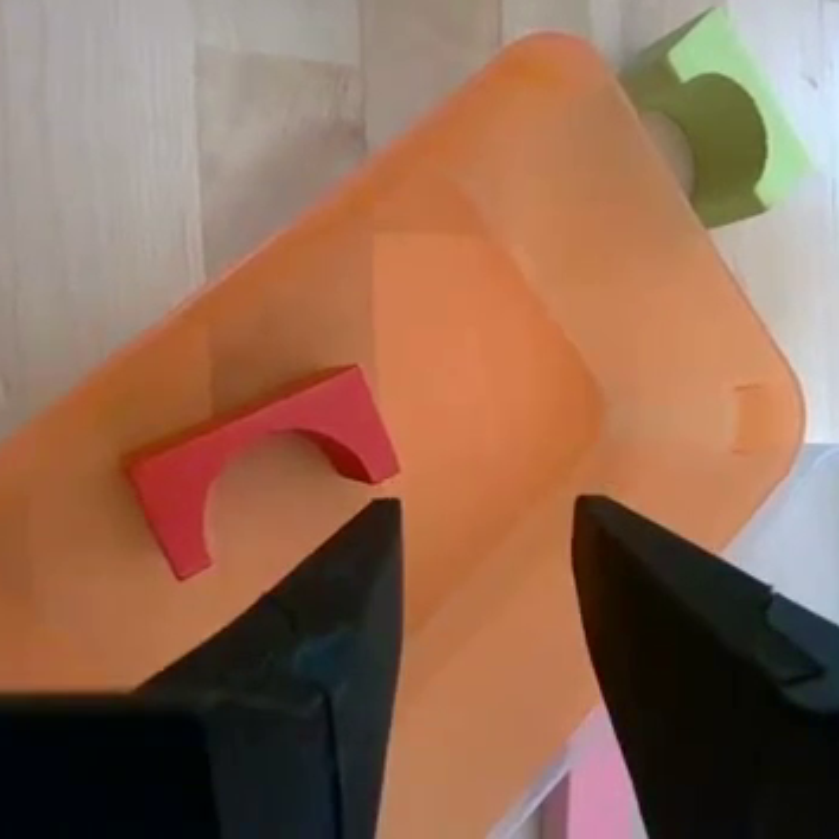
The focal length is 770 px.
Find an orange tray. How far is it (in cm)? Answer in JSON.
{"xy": [501, 271], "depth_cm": 24.3}
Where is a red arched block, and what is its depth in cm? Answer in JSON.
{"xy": [323, 406], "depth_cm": 18.7}
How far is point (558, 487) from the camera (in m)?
0.252
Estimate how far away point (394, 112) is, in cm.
22.8
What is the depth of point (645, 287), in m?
0.219
